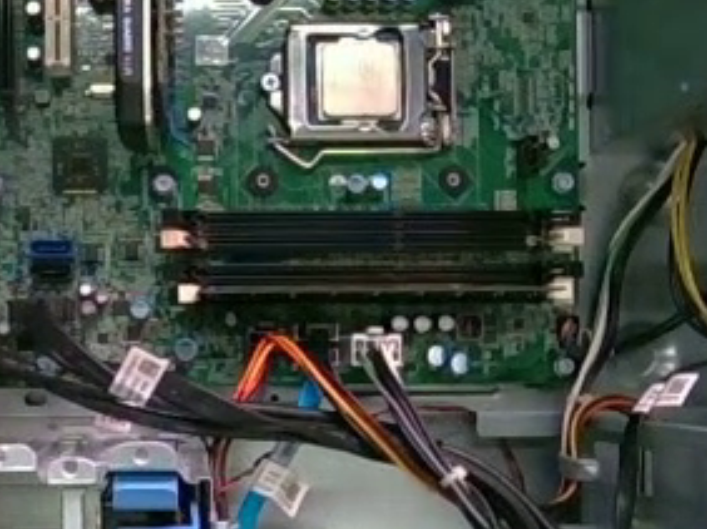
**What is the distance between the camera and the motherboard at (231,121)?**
I'd estimate 39.3 cm.

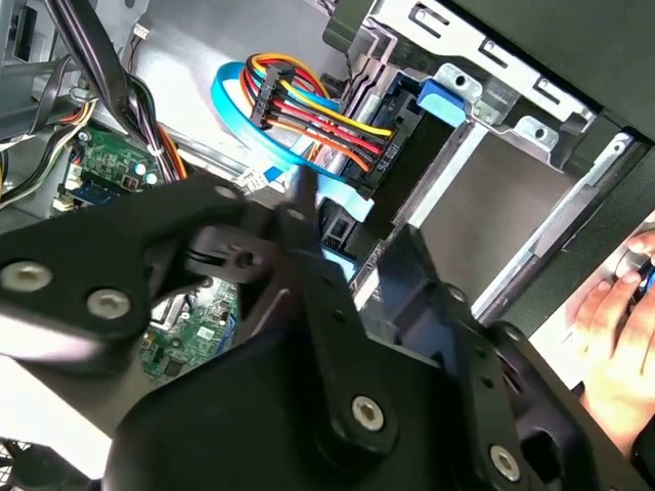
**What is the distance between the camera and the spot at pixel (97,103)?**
I'd estimate 27.7 cm.

